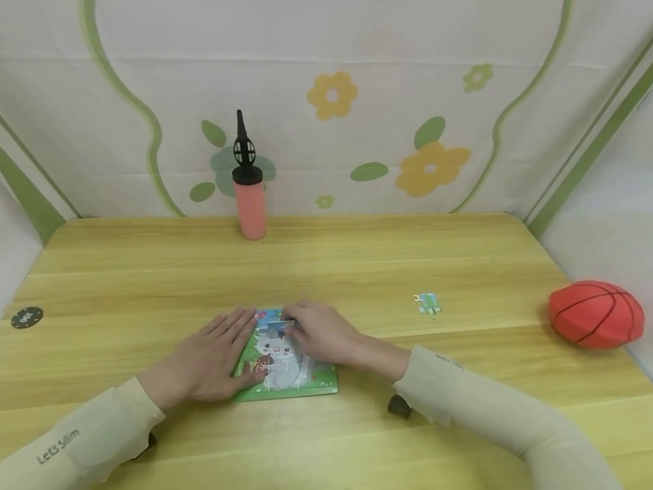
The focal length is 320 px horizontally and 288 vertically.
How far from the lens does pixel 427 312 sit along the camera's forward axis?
0.56m

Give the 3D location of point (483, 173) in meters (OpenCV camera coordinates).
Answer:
(0.341, -0.172, 0.683)

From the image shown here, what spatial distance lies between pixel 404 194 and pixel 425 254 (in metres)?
0.16

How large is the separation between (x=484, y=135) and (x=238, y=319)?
0.58 metres

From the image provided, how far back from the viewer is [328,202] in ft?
2.23

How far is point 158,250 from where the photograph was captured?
588 millimetres

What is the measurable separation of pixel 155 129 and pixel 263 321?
383 millimetres

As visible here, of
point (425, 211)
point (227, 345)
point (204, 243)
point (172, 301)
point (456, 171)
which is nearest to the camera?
point (227, 345)

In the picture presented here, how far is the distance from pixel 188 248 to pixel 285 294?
8.47 inches

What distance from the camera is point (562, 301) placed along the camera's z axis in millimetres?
513

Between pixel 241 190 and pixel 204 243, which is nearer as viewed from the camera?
pixel 241 190

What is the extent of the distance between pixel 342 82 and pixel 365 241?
1.064 ft

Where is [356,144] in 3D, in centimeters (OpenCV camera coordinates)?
(5.6, -20.7, 58.6)

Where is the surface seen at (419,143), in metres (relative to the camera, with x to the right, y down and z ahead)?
(0.178, -0.215, 0.603)

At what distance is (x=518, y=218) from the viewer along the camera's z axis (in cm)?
78.5

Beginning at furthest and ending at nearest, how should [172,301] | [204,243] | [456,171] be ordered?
1. [456,171]
2. [204,243]
3. [172,301]

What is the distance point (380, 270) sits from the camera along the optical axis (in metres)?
0.61

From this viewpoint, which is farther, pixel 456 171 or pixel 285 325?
pixel 456 171

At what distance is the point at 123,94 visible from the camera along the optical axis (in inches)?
18.05

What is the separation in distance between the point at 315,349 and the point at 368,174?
0.40 meters

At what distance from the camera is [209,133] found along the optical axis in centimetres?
52.9

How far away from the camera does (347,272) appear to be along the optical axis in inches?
23.51

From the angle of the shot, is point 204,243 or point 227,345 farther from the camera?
point 204,243
